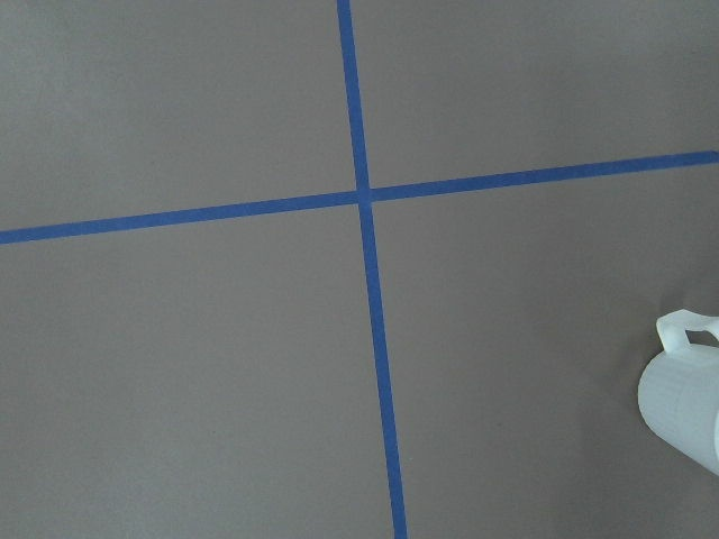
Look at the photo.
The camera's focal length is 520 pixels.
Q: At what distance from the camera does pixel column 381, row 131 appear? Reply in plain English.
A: Depth: 39.8 centimetres.
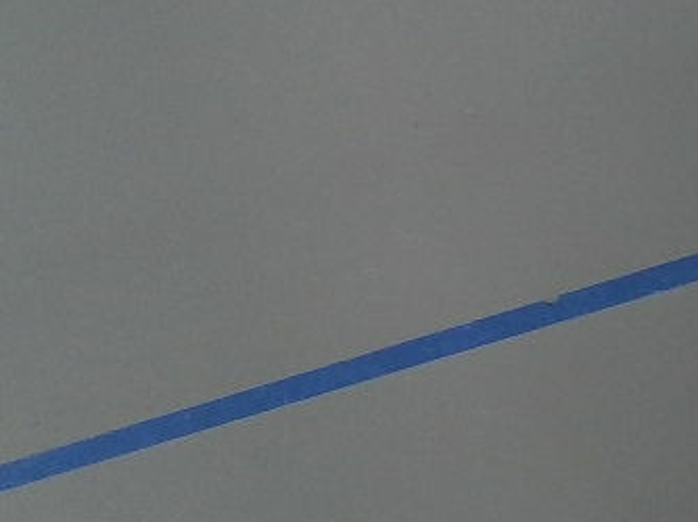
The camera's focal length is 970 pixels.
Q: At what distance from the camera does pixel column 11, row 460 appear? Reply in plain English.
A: Depth: 38.8 centimetres.
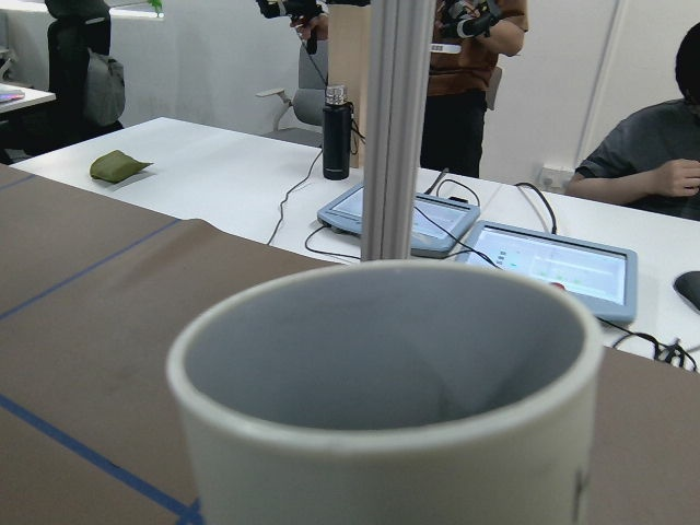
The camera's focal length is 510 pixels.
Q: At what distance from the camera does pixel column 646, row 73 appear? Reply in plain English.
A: Depth: 206.2 centimetres.
